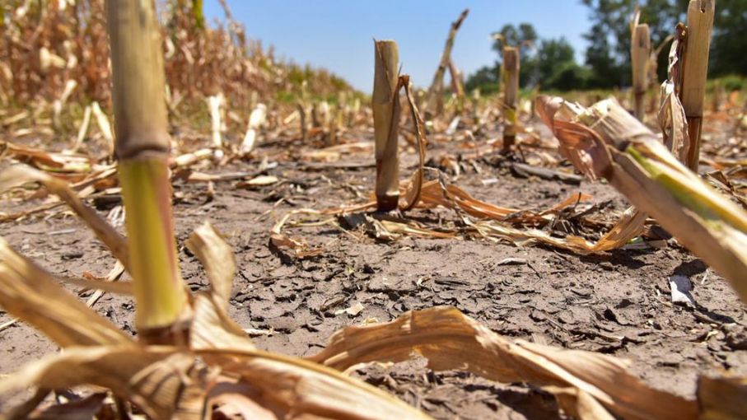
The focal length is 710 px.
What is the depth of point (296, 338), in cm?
56.9
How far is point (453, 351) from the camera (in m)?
0.46
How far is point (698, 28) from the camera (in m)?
0.65
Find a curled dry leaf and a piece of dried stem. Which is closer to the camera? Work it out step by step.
Curled dry leaf: at (214, 259), depth: about 41.5 cm
Piece of dried stem: at (386, 124), depth: about 80.7 cm
Depths: 41.5 < 80.7
Closer to the camera: curled dry leaf
